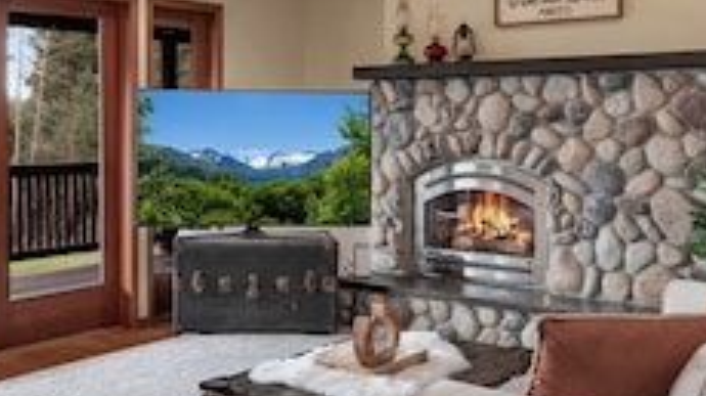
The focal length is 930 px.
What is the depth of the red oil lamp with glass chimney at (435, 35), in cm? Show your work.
Opposite edges: (438, 2), (433, 63)
True size ≈ 37.1 cm
Apparent size = √((438 − 433)² + (63 − 2)²) = 61 px
Depth = focal length × true size ÷ apparent size = 930 × 37.1 ÷ 61 = 565.6 cm
